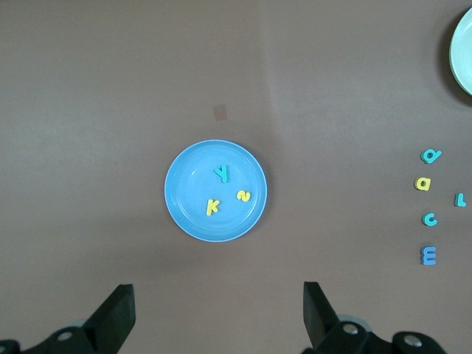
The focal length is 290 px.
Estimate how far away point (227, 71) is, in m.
0.553
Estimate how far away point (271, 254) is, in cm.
58.0
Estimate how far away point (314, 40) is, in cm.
54.1
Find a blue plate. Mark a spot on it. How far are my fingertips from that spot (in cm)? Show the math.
Where the fingertips would meet: pixel (220, 288), depth ≈ 16.4 cm
Blue plate: pixel (199, 178), depth ≈ 56.7 cm
Forward = object depth − fingertip depth = 56.7 − 16.4 = 40.3 cm
Right of the fingertips ≈ -6.6 cm
Down from the fingertips ≈ -6.5 cm
Distance = √(forward² + right² + down²) = √(40.3² + (-6.6)² + (-6.5)²) = 41.4 cm
